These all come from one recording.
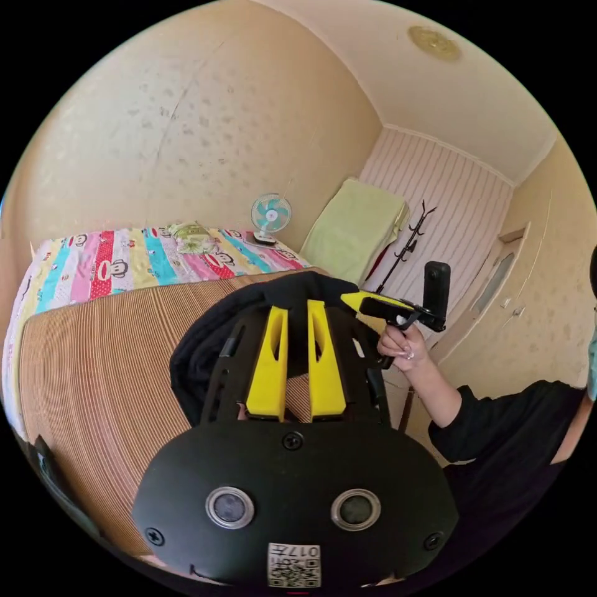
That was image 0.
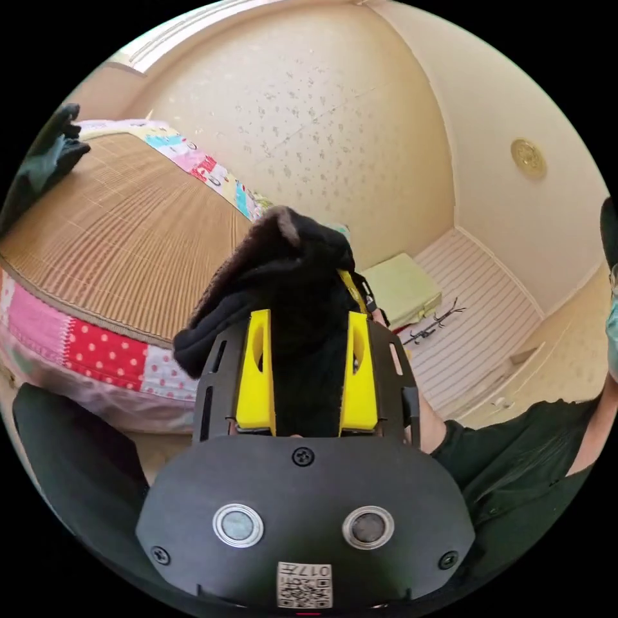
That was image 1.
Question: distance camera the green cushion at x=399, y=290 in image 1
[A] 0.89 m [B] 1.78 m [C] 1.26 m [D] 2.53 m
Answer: D

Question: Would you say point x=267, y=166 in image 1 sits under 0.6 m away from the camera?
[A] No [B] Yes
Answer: A

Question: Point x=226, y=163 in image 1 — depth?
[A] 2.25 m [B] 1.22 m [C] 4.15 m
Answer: B

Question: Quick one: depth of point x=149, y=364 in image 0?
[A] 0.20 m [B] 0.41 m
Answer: B

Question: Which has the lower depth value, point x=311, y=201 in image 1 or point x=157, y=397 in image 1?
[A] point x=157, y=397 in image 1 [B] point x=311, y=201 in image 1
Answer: A

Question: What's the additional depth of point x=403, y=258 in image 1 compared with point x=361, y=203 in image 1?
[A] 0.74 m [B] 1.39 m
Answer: A

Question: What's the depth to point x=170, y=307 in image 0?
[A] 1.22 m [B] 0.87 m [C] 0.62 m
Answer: C

